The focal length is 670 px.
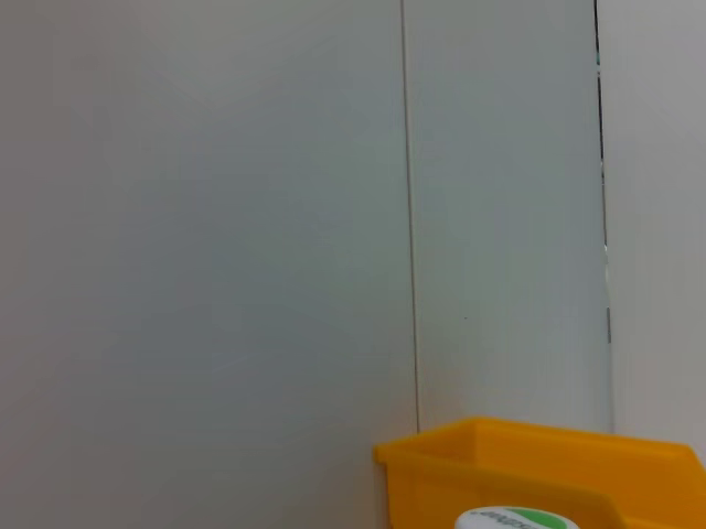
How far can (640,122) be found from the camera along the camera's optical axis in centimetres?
82.1

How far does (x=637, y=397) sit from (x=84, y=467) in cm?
69.1

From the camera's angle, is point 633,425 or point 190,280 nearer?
point 190,280

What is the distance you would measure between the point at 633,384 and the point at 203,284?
628 mm

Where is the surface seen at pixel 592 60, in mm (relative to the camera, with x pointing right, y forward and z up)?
(308, 844, 259)

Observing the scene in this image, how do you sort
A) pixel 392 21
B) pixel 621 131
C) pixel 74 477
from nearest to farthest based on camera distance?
pixel 74 477, pixel 392 21, pixel 621 131

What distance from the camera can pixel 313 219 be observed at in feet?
1.568

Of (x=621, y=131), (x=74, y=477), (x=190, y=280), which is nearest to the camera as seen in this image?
(x=74, y=477)

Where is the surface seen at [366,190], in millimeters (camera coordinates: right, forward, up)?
(17, 522, 60)

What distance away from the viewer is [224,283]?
41.9 centimetres

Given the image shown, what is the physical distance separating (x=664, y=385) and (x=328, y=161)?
1.815ft

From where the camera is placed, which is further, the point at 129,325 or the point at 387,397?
the point at 387,397

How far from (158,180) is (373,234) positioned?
19.2cm

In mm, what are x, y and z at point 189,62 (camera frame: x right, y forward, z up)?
(-93, 405, 123)

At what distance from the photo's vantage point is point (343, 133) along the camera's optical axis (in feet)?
1.651

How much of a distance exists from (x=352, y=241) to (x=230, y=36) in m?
0.169

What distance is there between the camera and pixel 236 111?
0.429 metres

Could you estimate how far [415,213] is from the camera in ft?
1.864

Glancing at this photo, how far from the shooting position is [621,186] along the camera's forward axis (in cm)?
83.7

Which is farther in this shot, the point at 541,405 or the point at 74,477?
the point at 541,405

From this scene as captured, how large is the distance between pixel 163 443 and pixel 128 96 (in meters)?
0.196

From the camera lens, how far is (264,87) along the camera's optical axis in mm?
447

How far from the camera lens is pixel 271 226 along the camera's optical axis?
0.449 m
